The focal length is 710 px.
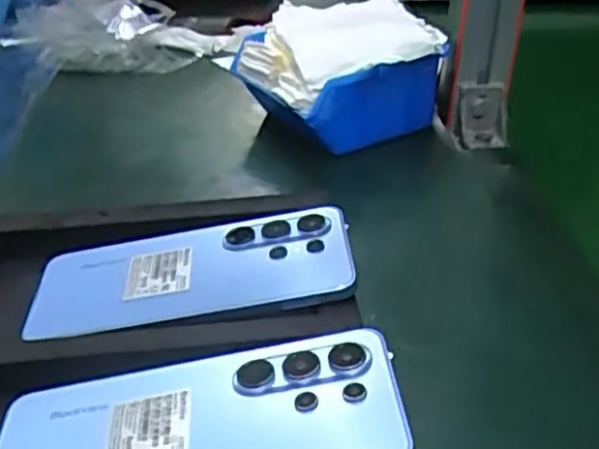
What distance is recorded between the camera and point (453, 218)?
468 millimetres

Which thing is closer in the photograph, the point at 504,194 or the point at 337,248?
the point at 337,248

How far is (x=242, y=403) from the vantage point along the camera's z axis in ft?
0.950

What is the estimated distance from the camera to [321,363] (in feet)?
0.980

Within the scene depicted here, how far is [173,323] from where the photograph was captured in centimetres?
34.4

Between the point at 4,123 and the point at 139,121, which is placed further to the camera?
the point at 4,123

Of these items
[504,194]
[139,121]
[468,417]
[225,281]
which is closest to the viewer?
[468,417]

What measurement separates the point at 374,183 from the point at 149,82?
0.316m

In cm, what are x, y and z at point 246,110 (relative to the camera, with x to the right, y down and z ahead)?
(-4.8, -10.2, 65.9)

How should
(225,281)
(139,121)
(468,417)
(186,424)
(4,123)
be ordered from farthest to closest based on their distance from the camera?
(4,123)
(139,121)
(225,281)
(468,417)
(186,424)

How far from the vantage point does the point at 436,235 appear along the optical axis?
1.484 feet

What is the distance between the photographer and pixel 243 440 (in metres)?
0.273

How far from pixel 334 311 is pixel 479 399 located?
83 mm

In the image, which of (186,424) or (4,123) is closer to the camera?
(186,424)

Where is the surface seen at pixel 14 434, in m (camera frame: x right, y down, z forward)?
(-0.120, 0.089, 0.292)

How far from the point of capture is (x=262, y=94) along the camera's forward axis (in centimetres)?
57.3

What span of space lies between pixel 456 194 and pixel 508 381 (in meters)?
0.176

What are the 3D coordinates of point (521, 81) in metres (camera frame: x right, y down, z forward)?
(0.328, -0.208, 1.079)

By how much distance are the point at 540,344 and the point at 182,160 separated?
32.3 cm

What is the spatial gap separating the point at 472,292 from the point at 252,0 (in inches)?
24.69

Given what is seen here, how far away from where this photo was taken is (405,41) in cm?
52.9

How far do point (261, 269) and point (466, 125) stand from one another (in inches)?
10.90

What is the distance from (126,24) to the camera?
2.448 ft
